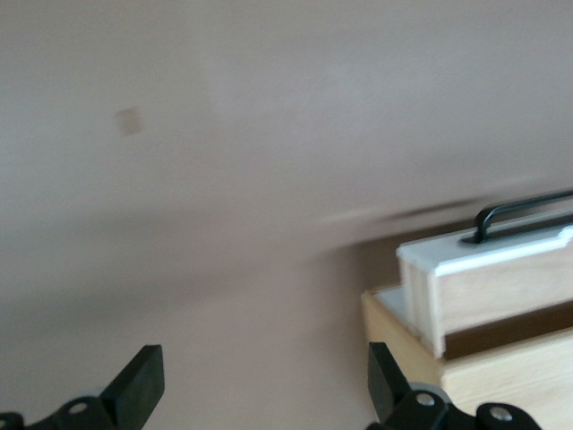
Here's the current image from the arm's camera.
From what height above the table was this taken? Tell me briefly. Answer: The camera is at 462 millimeters.
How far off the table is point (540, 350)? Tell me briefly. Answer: Its height is 195 millimeters.
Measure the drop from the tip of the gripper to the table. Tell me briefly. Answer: I'd estimate 313 millimeters.
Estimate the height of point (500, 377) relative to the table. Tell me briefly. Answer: It's 194 millimeters up.
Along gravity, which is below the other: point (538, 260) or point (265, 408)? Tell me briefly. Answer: Point (265, 408) is lower.
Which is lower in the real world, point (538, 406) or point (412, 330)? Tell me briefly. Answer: It's point (412, 330).
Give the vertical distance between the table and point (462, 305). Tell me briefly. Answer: Its height is 134 millimeters.
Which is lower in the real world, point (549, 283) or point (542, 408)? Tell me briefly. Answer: It's point (549, 283).
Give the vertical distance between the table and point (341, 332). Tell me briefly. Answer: It's 0 millimeters up.
